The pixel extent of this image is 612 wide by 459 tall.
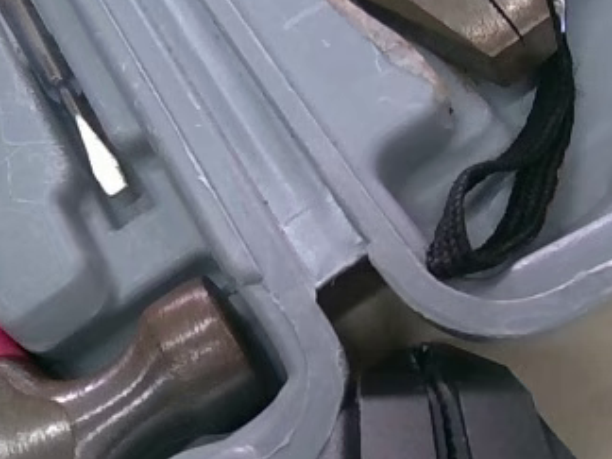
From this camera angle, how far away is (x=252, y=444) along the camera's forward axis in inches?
3.29

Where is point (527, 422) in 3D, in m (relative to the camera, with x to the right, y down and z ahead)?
(0.022, 0.019, 0.072)

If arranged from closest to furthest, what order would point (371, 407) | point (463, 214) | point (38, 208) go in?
point (371, 407)
point (463, 214)
point (38, 208)

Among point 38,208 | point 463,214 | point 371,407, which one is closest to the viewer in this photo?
point 371,407

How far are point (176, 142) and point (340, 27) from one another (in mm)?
29

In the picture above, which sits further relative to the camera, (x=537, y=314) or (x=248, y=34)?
(x=248, y=34)

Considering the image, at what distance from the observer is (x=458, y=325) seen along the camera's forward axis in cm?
8.3

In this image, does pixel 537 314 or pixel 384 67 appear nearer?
pixel 537 314

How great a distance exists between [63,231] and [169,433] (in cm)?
3.6

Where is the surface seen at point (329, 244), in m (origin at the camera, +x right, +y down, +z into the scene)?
(0.003, 0.002, 0.094)

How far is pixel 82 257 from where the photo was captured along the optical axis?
110mm

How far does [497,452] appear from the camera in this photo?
0.067m

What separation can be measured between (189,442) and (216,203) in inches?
1.24

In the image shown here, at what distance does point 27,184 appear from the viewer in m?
0.117

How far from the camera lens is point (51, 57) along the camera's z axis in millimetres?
127

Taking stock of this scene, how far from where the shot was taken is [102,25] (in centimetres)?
12.0

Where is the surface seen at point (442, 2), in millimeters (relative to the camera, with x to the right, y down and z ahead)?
(19, -31, 106)

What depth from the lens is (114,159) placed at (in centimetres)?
11.6

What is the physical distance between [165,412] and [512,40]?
6.7 centimetres

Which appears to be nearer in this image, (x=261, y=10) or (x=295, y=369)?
(x=295, y=369)

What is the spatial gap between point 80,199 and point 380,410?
0.207 ft

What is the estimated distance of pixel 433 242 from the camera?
0.301 ft
